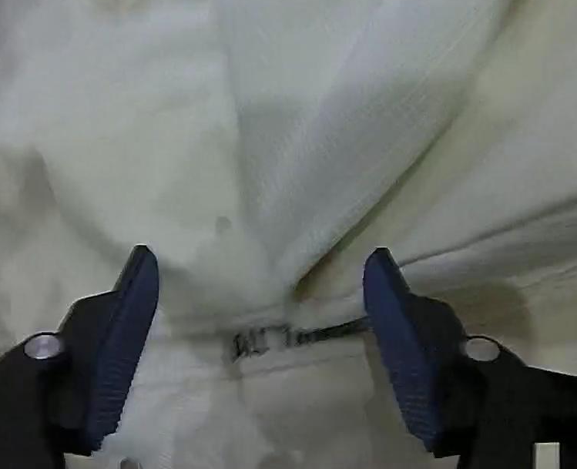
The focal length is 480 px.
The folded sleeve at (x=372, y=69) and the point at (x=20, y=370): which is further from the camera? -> folded sleeve at (x=372, y=69)
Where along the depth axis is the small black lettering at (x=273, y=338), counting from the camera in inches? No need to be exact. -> 8
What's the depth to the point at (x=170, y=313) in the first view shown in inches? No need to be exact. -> 9
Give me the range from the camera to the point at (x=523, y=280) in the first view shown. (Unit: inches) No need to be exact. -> 6
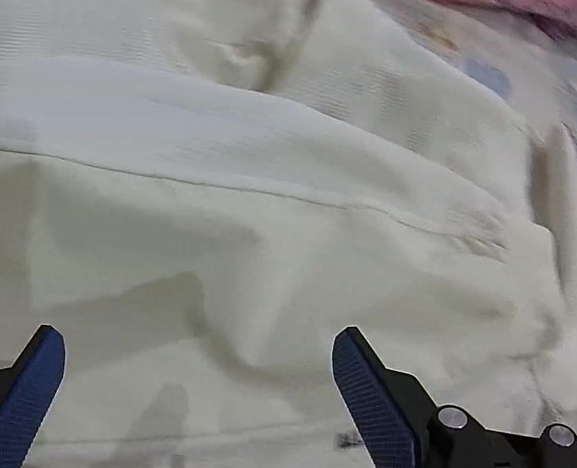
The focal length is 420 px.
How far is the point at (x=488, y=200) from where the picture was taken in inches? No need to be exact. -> 11
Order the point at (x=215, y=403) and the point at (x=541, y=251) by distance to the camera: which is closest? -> point at (x=215, y=403)
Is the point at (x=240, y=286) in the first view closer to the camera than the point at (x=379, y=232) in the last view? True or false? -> true
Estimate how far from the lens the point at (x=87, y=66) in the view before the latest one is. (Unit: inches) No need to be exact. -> 12
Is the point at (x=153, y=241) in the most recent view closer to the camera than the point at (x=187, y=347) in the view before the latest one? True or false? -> true
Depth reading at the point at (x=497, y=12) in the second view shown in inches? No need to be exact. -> 14
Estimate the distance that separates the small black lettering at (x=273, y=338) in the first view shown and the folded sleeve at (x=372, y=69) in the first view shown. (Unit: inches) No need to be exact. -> 5
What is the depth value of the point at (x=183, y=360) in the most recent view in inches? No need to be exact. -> 8
